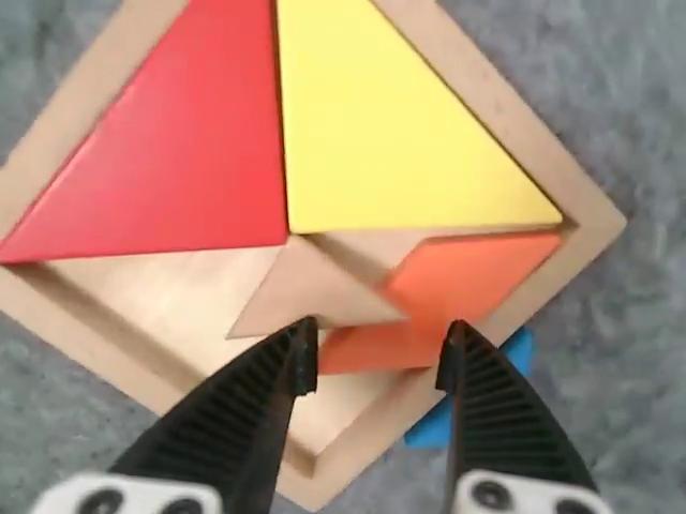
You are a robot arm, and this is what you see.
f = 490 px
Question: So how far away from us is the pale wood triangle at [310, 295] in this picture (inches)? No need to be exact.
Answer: 5 in

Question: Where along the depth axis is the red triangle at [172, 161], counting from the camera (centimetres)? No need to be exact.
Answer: 11 cm

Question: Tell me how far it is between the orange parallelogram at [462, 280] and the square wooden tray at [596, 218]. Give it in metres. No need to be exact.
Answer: 0.04 m

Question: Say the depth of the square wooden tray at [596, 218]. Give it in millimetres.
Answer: 130 mm

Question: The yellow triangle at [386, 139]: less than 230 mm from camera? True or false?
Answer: True

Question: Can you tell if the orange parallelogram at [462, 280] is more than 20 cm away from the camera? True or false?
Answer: False

